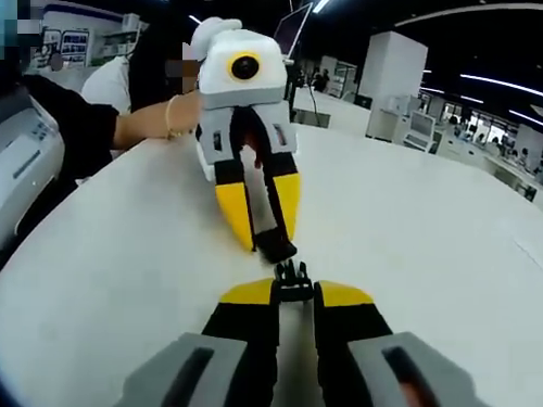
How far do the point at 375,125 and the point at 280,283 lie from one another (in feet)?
16.167

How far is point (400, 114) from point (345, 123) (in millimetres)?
2353

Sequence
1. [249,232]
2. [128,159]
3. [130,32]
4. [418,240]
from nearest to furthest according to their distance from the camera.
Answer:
[249,232], [418,240], [128,159], [130,32]

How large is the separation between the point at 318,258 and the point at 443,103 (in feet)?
19.345

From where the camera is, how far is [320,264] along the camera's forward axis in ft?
0.567

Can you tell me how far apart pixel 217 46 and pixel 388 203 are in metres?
0.277

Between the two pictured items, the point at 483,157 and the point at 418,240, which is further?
the point at 483,157

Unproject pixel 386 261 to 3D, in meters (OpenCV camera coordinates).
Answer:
(0.101, 0.054, 0.183)

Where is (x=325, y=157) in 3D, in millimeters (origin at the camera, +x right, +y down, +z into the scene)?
(97, -83, 402)

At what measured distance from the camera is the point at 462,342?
0.332 ft

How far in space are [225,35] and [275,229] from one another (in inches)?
6.51

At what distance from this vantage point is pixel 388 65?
3.635m

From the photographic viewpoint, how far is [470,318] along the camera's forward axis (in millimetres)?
119

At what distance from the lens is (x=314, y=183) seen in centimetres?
29.8

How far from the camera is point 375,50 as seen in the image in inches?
153.78

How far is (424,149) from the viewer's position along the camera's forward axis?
2.617 meters

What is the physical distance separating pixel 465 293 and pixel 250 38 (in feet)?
0.969

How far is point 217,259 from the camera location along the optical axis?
16.0 cm

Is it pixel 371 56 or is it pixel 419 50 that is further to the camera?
pixel 371 56

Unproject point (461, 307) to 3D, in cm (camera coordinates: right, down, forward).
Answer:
(15.7, 9.7, 13.1)

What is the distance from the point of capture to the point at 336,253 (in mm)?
186

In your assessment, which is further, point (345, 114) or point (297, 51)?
point (345, 114)

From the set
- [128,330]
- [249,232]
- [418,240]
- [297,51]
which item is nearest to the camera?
[128,330]
